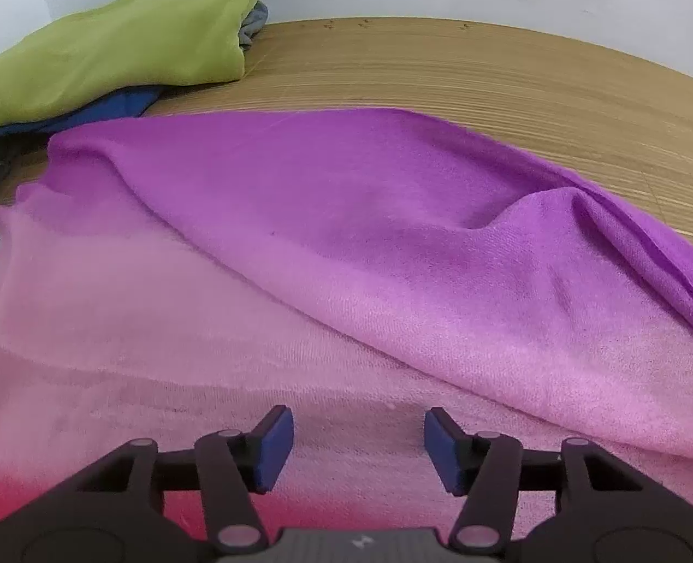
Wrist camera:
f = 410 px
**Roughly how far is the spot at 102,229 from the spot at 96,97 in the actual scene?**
21.1 cm

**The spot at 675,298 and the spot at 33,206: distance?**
46.5 cm

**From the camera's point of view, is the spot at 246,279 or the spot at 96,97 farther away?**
the spot at 96,97

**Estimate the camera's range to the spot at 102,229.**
25.5 cm

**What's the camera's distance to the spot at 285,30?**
47.6 cm

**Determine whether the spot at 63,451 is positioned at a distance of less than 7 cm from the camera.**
no

